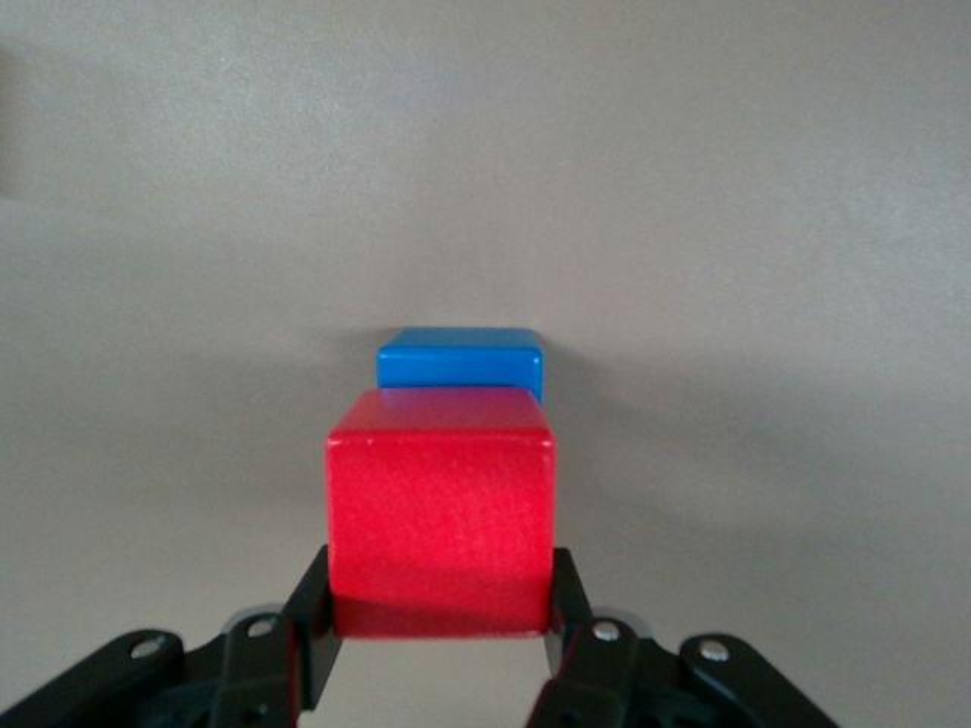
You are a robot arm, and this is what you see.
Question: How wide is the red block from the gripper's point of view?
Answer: Looks like 50 millimetres.

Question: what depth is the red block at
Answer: Roughly 129 millimetres from the viewpoint.

